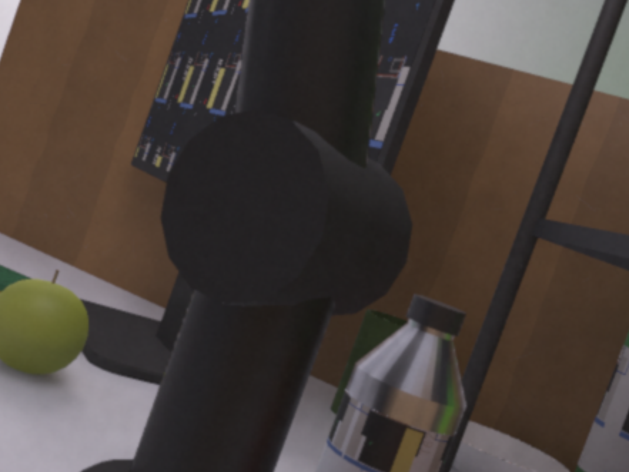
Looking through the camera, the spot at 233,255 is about 37 centimetres away.
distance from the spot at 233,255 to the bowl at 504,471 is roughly 50 centimetres
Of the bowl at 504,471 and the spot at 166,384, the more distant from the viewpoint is the bowl at 504,471.
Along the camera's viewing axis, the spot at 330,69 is 39 centimetres out.
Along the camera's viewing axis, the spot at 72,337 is 64 centimetres out.
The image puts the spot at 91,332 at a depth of 80 centimetres.
